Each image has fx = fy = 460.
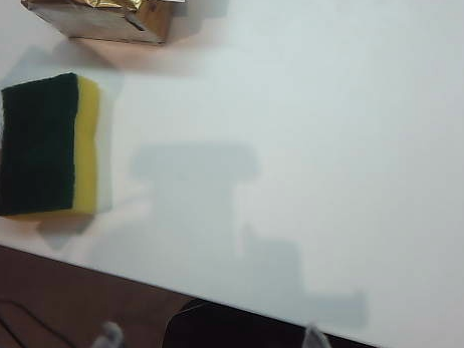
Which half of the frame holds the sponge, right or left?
left
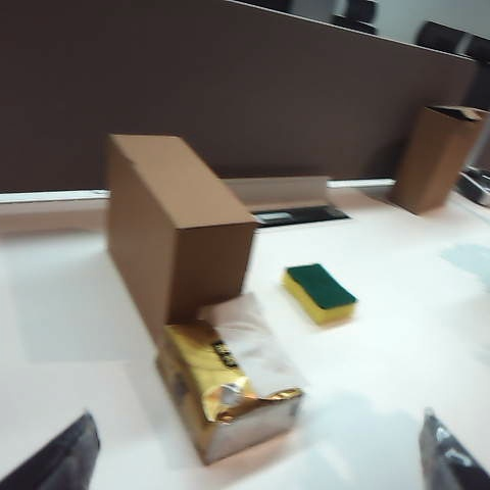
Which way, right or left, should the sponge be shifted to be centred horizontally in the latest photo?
left
